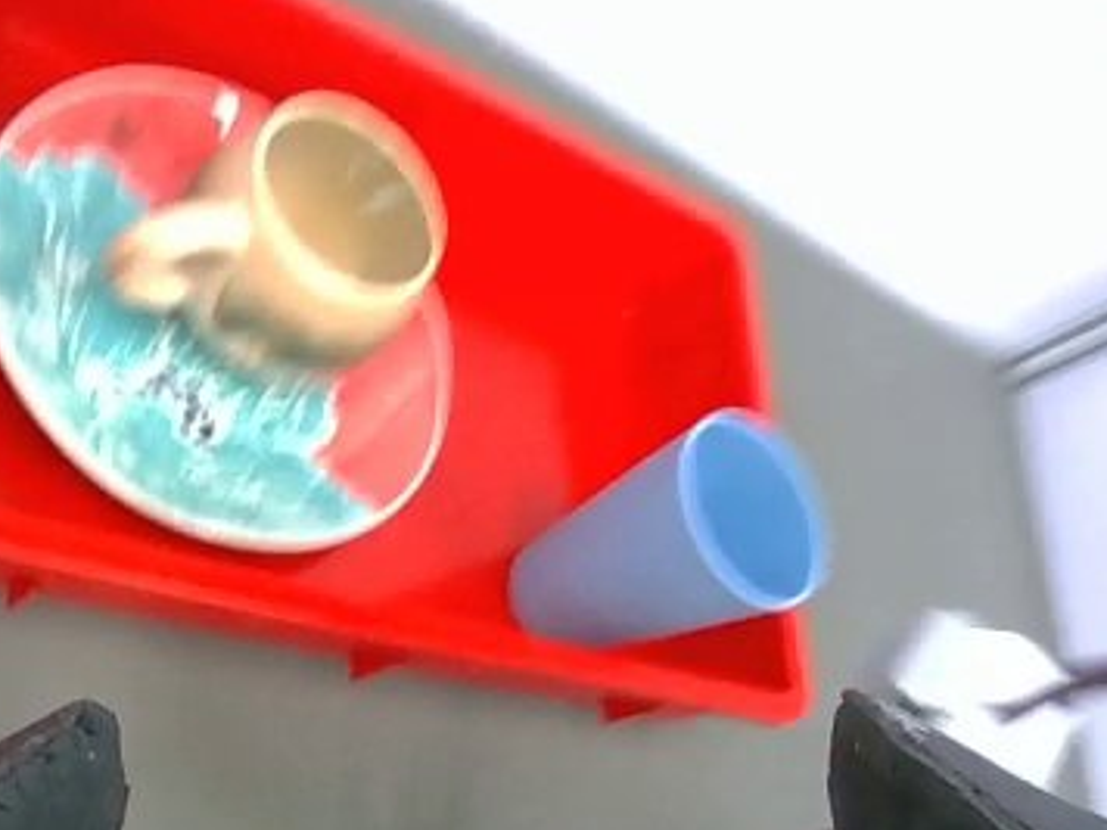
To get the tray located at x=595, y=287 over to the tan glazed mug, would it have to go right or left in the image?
left

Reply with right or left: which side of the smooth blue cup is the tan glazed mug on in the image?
left

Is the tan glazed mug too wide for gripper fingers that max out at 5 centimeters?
yes

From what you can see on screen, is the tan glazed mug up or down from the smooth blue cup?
up

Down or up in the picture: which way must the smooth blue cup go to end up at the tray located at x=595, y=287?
up

